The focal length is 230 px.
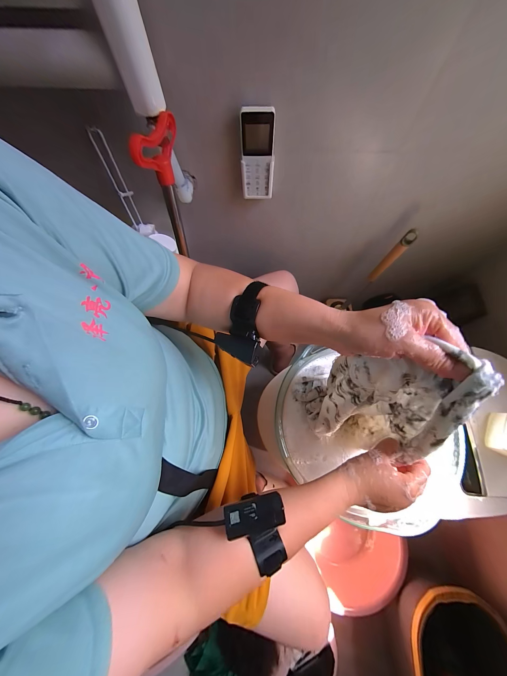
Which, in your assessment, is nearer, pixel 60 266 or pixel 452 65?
pixel 60 266

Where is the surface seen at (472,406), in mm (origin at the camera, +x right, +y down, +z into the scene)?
(190, 60, 202)

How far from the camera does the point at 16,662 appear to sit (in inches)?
5.38

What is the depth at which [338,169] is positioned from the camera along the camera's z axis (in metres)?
0.450

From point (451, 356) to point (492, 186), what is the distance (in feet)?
1.697

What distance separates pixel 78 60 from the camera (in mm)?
279

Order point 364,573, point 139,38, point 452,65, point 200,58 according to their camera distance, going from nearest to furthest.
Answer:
point 139,38 < point 452,65 < point 200,58 < point 364,573

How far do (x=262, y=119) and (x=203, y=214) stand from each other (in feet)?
0.898

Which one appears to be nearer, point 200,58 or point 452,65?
point 452,65

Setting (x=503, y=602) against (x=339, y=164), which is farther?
(x=503, y=602)

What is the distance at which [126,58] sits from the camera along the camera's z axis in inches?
10.59

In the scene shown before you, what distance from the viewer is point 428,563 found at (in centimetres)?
88.5

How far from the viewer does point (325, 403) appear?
1.303ft

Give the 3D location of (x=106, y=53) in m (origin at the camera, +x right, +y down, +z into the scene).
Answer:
(-0.172, -0.331, 0.270)

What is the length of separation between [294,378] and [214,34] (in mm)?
549

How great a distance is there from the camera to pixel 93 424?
0.617 ft

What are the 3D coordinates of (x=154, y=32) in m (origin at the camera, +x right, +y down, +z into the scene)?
(-0.145, -0.448, 0.340)

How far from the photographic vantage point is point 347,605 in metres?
0.718

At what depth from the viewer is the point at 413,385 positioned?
25.0 cm

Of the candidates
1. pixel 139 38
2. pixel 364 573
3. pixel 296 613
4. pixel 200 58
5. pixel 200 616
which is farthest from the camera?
pixel 364 573

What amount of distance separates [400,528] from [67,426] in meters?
0.524

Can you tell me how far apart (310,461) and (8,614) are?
1.418ft

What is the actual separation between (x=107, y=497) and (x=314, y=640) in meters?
0.526
